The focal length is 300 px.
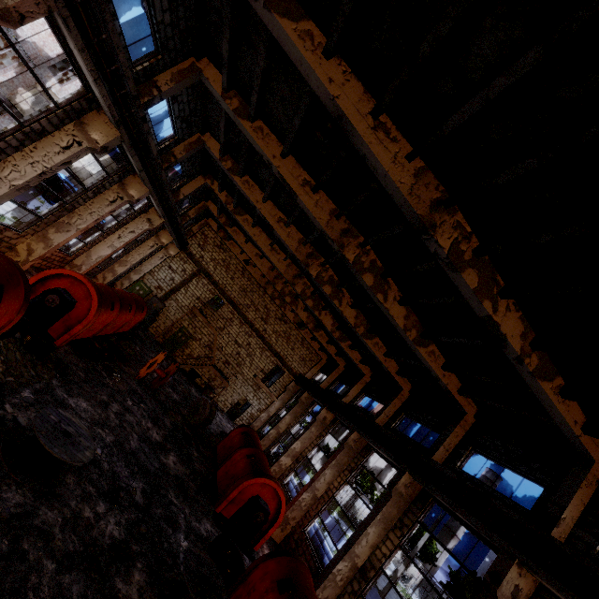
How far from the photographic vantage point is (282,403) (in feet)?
93.7

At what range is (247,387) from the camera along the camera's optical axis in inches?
1109

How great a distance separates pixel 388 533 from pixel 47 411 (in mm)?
12112

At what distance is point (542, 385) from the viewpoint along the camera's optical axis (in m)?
8.16

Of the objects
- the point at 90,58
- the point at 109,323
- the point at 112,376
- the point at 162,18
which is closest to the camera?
the point at 90,58

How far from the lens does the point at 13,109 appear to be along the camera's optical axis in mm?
28328

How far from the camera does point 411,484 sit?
39.1 feet

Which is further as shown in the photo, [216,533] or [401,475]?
[401,475]

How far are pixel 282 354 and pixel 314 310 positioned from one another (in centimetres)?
1006

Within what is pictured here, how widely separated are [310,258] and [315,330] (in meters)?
10.5

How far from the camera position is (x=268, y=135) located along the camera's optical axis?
1113 centimetres

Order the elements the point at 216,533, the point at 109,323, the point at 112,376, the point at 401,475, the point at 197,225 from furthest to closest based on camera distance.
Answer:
the point at 197,225
the point at 109,323
the point at 112,376
the point at 401,475
the point at 216,533

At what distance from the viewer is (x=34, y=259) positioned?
12.7 metres

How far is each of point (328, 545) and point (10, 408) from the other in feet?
88.0

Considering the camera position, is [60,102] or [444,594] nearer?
[60,102]

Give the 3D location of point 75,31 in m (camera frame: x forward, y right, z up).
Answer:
(6.36, -4.76, 5.69)

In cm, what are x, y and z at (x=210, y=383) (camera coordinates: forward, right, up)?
(2727, -814, -763)

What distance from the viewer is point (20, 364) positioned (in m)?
8.38

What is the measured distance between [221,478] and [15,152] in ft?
47.3

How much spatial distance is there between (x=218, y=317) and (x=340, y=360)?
1177 cm

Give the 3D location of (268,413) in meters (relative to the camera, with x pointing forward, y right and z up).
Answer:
(28.16, -2.95, -10.69)

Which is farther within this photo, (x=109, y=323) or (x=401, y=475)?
(x=109, y=323)

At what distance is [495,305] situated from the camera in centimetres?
788
